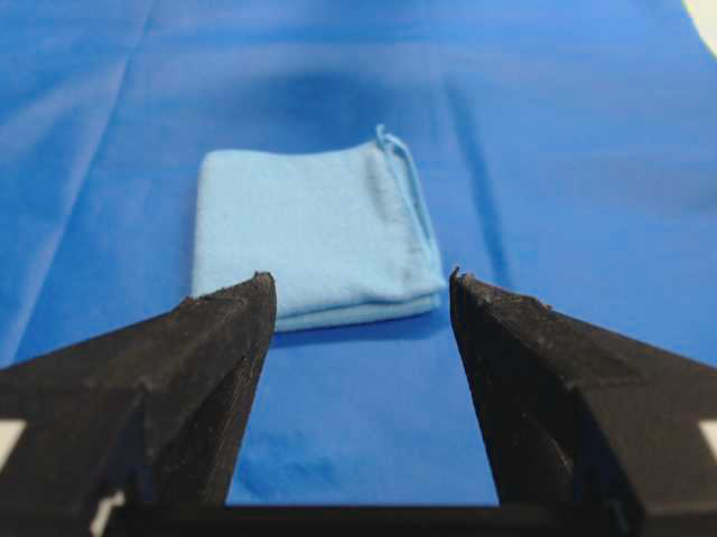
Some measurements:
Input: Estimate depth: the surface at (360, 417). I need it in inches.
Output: ~14.3 inches
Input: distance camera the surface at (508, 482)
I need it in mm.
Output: ~130 millimetres
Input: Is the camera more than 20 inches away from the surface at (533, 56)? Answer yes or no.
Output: yes
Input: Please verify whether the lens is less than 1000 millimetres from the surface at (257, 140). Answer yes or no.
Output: yes
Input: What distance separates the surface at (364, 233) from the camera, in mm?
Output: ~437 millimetres
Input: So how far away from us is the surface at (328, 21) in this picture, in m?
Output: ~0.657 metres
